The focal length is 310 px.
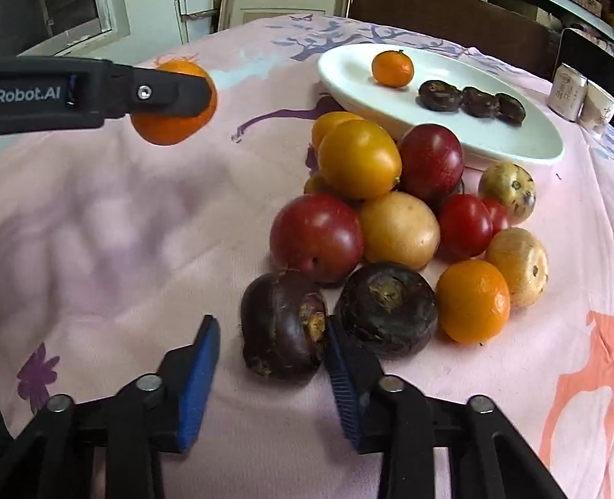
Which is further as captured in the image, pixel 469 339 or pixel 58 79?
pixel 469 339

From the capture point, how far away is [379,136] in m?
0.13

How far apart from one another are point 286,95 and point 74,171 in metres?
0.20

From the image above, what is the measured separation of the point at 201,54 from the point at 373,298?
1.404 feet

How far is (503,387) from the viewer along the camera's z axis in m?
0.11

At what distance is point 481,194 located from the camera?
0.17 metres

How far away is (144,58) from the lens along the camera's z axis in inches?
41.79

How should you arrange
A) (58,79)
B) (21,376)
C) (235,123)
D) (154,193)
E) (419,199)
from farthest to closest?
(235,123), (154,193), (419,199), (21,376), (58,79)

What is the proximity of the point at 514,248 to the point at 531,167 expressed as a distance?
100 millimetres

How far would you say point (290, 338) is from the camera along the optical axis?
0.10 meters

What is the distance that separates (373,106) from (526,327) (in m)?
0.16

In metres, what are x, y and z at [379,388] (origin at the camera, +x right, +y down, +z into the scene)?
(0.020, 0.037, 0.077)

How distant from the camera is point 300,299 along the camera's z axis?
0.341ft

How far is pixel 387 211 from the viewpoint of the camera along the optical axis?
5.47 inches

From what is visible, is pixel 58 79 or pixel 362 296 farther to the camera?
pixel 362 296

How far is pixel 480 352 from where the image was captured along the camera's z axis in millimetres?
122

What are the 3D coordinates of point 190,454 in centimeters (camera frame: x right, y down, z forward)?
(-3.8, 7.2, 8.7)

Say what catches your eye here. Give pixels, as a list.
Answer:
- dark water chestnut (282, 326)
